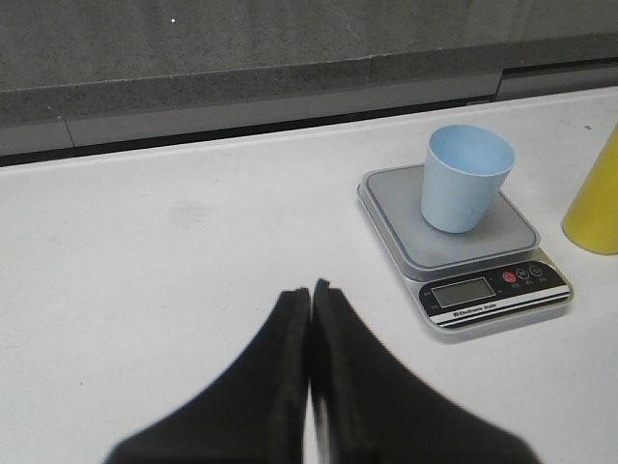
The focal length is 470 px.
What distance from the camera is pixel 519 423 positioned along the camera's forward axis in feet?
1.19

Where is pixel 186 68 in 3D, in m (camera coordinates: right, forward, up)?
(-0.144, 0.558, 0.167)

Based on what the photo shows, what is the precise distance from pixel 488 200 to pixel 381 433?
0.40 meters

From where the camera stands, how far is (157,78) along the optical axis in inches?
21.28

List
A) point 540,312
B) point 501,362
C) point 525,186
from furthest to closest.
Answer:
point 525,186 > point 540,312 > point 501,362

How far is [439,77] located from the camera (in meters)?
0.66

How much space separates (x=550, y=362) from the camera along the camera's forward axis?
40.1 cm

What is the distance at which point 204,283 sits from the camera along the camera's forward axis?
451 mm

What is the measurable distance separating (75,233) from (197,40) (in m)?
0.29

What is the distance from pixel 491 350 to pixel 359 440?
39.0cm

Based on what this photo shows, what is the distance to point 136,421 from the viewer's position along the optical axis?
35.5 centimetres

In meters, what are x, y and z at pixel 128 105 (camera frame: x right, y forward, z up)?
(-0.210, 0.552, 0.121)

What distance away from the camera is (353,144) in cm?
62.6

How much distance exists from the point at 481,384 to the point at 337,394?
1.168ft

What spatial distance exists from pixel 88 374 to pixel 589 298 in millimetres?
450

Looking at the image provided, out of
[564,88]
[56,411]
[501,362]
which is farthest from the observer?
[564,88]

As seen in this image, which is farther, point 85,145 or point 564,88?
point 564,88

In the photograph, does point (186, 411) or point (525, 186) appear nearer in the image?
point (186, 411)

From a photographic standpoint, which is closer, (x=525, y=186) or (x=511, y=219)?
(x=511, y=219)

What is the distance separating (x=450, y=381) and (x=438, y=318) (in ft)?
0.17

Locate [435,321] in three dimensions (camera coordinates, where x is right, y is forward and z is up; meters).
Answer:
(0.108, 0.406, -0.095)

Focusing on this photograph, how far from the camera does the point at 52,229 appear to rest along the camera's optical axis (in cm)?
49.6

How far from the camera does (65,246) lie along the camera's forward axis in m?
0.48
